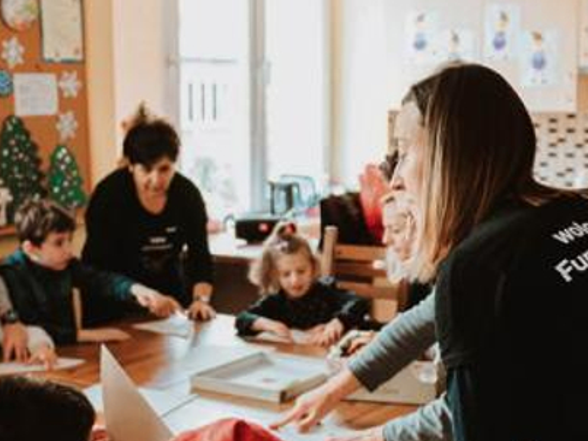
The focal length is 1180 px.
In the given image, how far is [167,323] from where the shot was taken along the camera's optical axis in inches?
128

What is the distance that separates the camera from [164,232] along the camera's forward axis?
147 inches

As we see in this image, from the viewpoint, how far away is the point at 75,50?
157 inches

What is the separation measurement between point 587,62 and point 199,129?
6.16ft

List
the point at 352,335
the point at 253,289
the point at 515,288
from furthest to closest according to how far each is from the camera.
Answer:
the point at 253,289
the point at 352,335
the point at 515,288

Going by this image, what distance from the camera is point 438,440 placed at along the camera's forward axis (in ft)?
6.36

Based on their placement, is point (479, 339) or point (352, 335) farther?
point (352, 335)

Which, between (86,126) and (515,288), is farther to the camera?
(86,126)

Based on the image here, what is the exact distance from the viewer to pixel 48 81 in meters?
3.90

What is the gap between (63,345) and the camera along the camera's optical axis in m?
2.98

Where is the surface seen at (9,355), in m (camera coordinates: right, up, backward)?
(-0.68, -0.32, -2.75)

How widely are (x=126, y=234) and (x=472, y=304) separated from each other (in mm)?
2424

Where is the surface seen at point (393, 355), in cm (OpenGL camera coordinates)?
(19, -25, -222)

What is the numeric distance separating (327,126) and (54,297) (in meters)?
3.63

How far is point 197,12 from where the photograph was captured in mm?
5455

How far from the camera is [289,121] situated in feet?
20.6

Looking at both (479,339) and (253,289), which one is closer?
(479,339)

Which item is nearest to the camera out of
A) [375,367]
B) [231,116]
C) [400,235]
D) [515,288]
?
[515,288]

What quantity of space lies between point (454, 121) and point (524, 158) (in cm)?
10

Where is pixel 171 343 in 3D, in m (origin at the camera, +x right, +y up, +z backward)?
(-0.31, -0.31, -2.98)

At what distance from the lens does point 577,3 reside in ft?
18.8

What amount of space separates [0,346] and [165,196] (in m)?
1.07

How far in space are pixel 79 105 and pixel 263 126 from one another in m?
2.03
